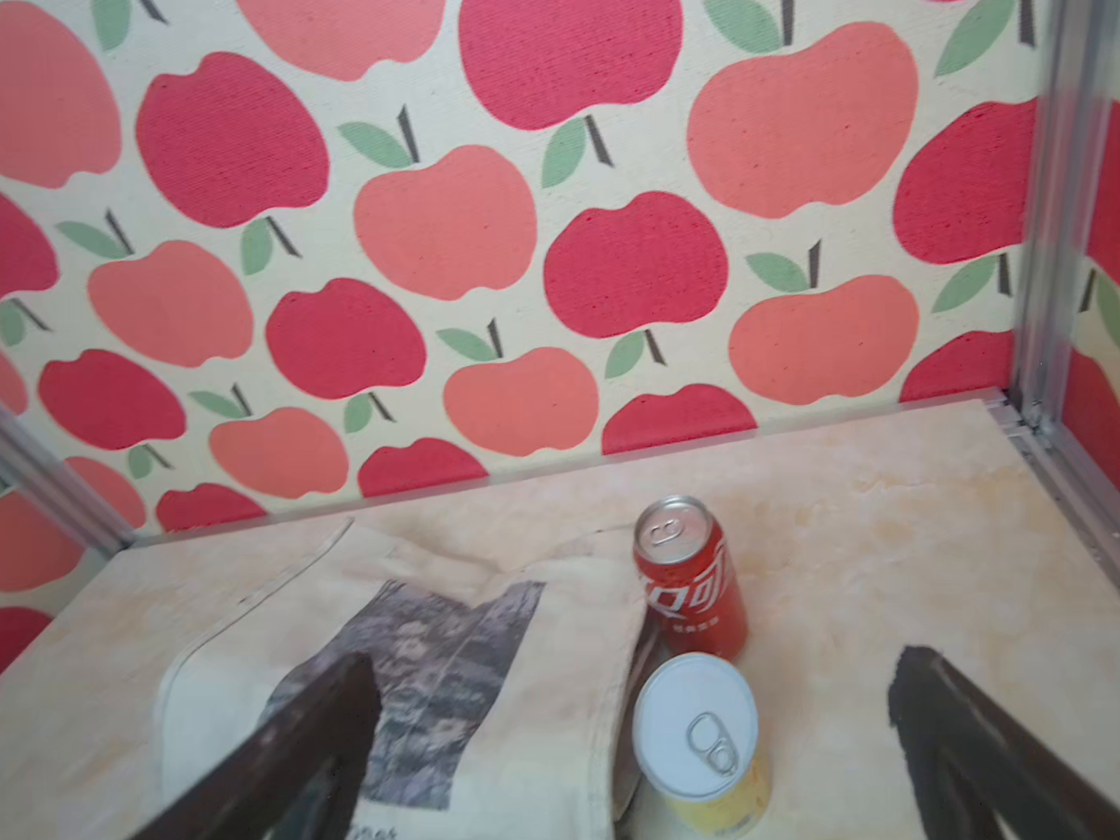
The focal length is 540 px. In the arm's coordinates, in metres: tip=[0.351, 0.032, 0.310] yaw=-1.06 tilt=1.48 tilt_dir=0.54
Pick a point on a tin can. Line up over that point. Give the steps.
Tin can: at (677, 547)
Spot straight below the gripper: below the image
Offset right in the image: about -0.022 m
Offset up in the image: about 0.188 m
Image right, in the arm's axes = (cos(yaw), sin(yaw)) = (cos(-1.06), sin(-1.06)) = (0.489, -0.872)
Image up, in the arm's axes = (-sin(yaw), cos(yaw)) = (0.872, 0.489)
Move = offset right * image right + offset up * image up = -0.022 * (0.489, -0.872) + 0.188 * (0.872, 0.489) = (0.153, 0.111) m
New position = tip + move = (0.351, 0.032) + (0.153, 0.111) = (0.504, 0.143) m
Length of the move = sqrt(0.153^2 + 0.111^2) = 0.189 m
Lined up before the move (within 0.02 m)? 0.189 >= 0.02, so no
